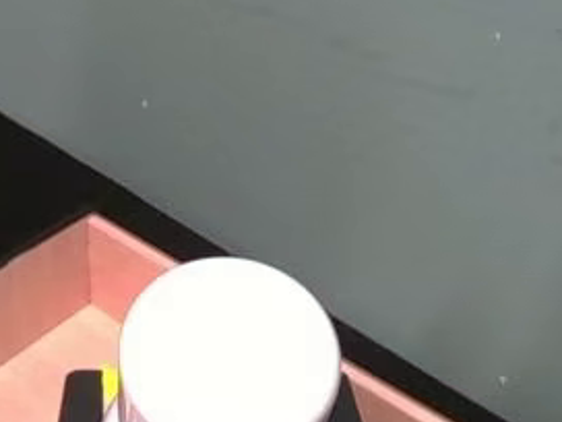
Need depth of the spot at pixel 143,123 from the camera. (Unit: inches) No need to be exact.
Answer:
23 inches
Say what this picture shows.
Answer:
A round white object is seen in front of a pink open box, with a black band and a grey surface behind it.
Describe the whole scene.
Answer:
A large white rounded object fills the lower middle of the view, partly covering a pink open box or tray. Behind the box is a black strip running diagonally, and beyond it a plain grey surface with a few small pale marks. Black parts and a bit of yellow show beside the white object near the bottom edge.
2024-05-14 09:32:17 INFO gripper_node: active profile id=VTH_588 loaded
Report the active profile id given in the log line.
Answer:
The active profile id is VTH_588.
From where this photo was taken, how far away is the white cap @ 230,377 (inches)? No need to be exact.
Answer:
5 inches
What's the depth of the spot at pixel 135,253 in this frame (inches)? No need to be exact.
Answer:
14 inches
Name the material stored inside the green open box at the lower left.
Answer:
The box is pink, not green.
